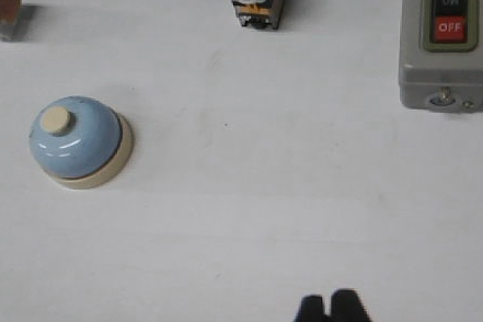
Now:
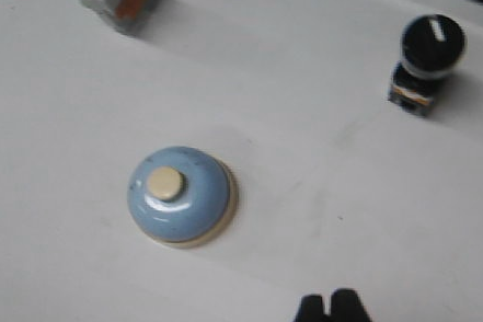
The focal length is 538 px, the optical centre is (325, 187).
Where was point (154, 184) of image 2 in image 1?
[46, 122]
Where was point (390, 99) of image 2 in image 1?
[244, 24]
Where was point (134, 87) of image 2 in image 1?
[25, 78]
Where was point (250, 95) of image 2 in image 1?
[126, 56]
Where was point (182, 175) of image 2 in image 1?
[69, 112]
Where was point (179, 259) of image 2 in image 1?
[92, 198]
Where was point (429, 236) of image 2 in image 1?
[305, 116]
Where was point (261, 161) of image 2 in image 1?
[147, 102]
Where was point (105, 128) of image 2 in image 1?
[6, 116]
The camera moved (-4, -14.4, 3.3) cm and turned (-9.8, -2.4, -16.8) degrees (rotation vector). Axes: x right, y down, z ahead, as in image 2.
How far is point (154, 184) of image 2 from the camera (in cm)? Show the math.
Same point in image 1: (46, 122)
Lens distortion: small
With the camera's turn undone = (46, 122) rotated by (9.8, 2.4, 16.8) degrees = (106, -49)
Parallax in y = -49 - 184 = -233 px
Pixels from centre = -49 - 187 = -236 px
Depth = (focal length * move down - pixels from centre * move ahead) / parallax = (538 * (-14.4) - (-236) * 3.3) / (-233) = (-7747.2 - (-778.8)) / (-233) = -6968.4 / (-233) = 29.9 cm
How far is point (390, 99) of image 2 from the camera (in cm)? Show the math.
Same point in image 1: (244, 24)
Lens distortion: small
With the camera's turn undone = (244, 24) rotated by (9.8, 2.4, 16.8) degrees = (330, -96)
Parallax in y = -96 - 99 = -195 px
Pixels from centre = -96 - 187 = -283 px
Depth = (focal length * move down - pixels from centre * move ahead) / parallax = (538 * (-14.4) - (-283) * 3.3) / (-195) = (-7747.2 - (-933.9)) / (-195) = -6813.3 / (-195) = 34.9 cm
